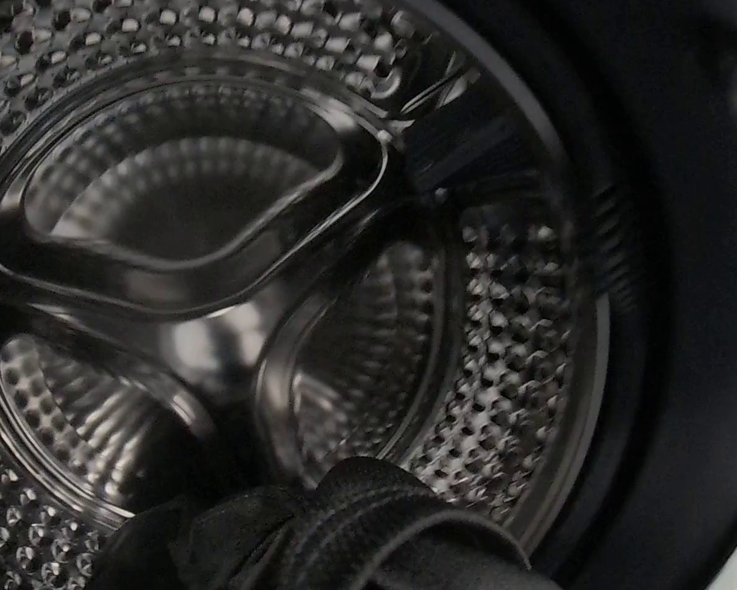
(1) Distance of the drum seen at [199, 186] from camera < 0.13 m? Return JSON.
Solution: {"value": false}
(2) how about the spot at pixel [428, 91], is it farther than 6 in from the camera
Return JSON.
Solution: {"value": true}
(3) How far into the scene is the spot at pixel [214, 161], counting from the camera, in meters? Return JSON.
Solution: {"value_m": 0.261}
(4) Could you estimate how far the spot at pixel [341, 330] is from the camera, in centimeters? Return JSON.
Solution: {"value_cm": 32.0}
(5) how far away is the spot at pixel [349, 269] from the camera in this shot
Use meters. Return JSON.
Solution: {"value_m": 0.302}
